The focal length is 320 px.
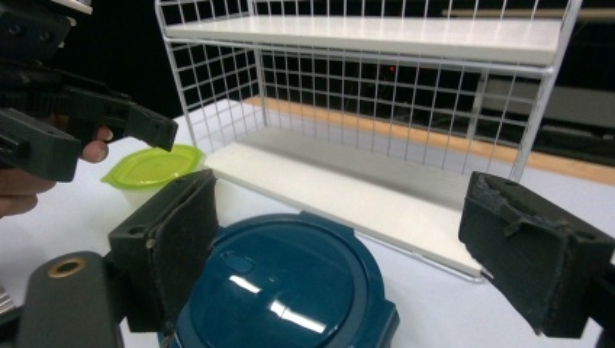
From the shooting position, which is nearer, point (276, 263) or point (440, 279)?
point (276, 263)

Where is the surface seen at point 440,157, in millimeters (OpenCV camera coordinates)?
(200, -25, 473)

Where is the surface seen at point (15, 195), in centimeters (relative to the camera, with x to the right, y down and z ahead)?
(-21.1, 1.5, 22.6)

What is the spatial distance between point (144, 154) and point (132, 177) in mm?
56

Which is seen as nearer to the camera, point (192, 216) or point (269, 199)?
point (192, 216)

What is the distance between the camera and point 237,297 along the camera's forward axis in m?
0.199

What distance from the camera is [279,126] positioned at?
23.25 inches

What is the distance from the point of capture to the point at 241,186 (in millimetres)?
435

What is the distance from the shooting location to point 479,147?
50.4cm

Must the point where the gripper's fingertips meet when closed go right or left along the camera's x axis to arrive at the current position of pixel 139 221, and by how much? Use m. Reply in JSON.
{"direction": "left", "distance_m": 0.044}

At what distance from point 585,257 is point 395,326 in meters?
0.150

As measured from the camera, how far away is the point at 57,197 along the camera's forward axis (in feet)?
1.425

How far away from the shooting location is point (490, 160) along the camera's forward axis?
454 mm

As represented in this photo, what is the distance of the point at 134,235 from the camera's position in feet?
0.203

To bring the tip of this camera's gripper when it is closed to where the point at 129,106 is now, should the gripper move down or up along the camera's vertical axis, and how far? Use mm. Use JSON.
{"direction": "up", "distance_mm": 58}

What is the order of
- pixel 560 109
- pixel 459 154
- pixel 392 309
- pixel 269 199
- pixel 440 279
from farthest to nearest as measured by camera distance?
pixel 560 109
pixel 459 154
pixel 269 199
pixel 440 279
pixel 392 309

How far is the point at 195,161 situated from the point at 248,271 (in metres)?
0.201

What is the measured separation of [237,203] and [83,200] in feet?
0.713

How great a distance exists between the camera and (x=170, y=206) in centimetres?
7.3

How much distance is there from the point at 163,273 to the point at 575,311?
0.285ft

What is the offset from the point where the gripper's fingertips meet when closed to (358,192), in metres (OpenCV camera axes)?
(0.055, 0.016, 0.274)

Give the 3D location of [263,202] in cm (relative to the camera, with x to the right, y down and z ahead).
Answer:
(-5.6, 3.7, 40.3)

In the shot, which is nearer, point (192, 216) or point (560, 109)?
point (192, 216)

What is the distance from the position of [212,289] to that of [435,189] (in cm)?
28.5

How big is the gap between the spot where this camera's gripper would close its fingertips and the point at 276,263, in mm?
127

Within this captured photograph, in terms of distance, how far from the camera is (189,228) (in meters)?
0.078

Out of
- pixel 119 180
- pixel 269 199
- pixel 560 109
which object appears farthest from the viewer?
pixel 560 109
